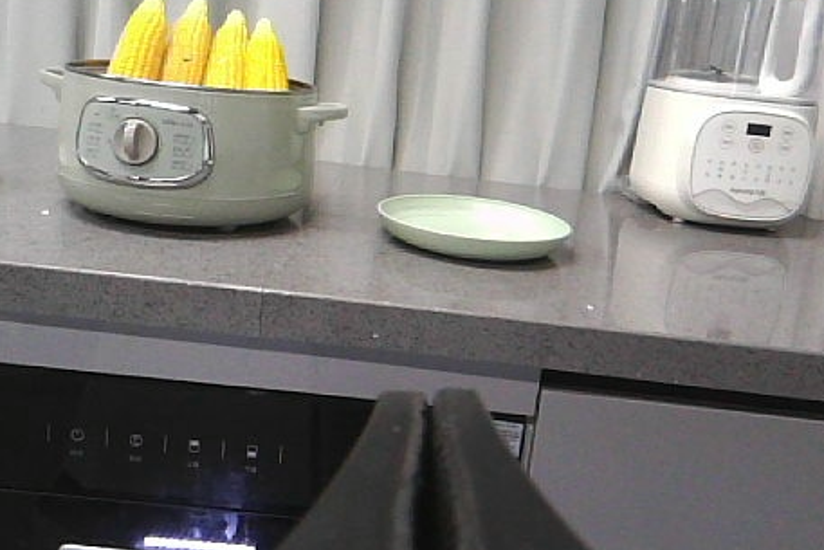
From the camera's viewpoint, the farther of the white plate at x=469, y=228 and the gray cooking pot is the white plate.
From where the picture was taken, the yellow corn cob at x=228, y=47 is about 95.2 centimetres away.
